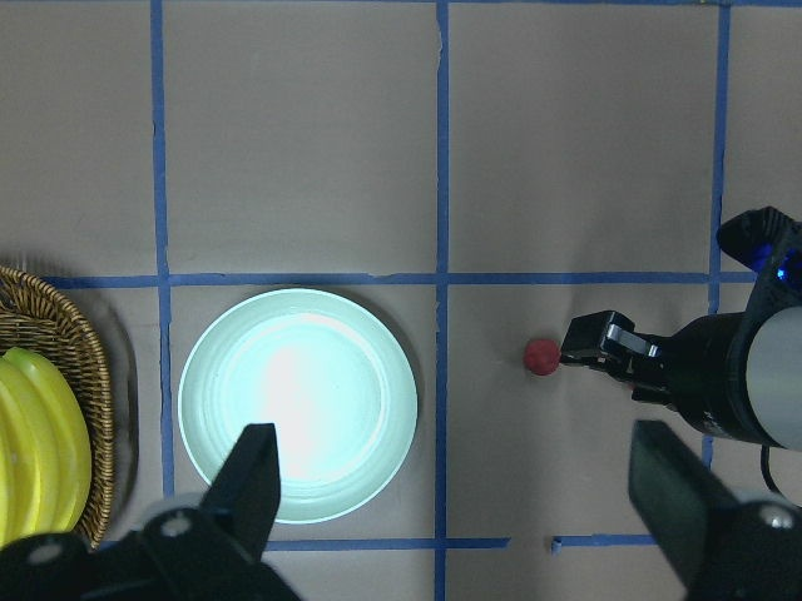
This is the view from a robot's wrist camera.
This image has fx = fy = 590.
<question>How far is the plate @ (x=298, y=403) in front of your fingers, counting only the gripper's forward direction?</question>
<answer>0.324 m</answer>
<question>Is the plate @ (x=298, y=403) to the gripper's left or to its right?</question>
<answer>left</answer>
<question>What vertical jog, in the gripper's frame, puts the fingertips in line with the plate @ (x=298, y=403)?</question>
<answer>0.122 m down</answer>
